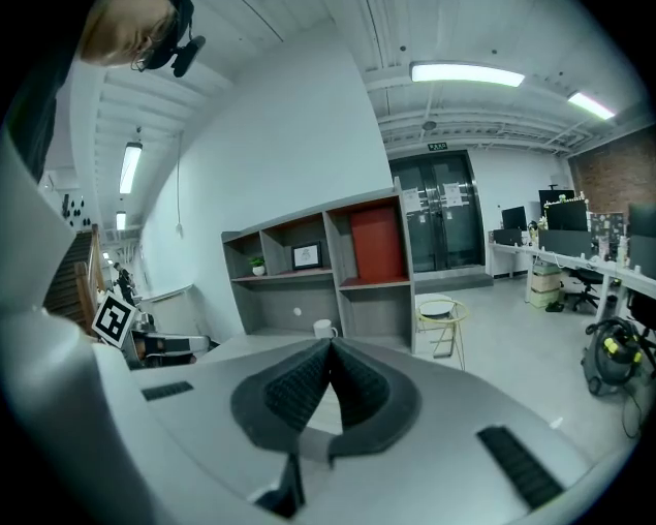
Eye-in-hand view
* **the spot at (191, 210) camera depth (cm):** 114.9
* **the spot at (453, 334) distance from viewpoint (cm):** 106.2
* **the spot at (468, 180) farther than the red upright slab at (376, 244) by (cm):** 170.2
